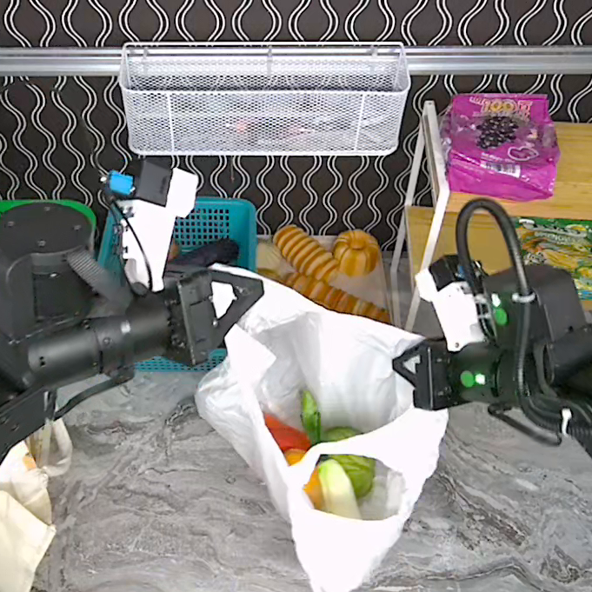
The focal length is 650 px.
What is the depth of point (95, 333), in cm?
43.7
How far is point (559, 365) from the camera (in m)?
0.52
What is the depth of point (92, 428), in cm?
100.3
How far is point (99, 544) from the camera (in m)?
0.89
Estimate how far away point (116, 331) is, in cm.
44.3
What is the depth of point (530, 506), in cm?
92.1
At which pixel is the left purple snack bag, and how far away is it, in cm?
(506, 148), 81.6 cm
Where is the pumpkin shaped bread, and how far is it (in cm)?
(357, 252), 118.0 cm
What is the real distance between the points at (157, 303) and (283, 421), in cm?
47.2
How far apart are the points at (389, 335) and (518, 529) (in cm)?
43.4
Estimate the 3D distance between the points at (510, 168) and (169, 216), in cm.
51.3
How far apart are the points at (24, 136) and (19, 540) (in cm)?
69.0
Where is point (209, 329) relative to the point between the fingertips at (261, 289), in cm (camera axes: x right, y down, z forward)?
-4.0, 3.3, -4.0
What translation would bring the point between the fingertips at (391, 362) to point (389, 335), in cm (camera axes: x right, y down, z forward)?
-1.6, -3.1, -6.2
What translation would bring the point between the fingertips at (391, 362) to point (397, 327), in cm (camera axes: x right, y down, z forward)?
-0.9, -3.9, -6.6
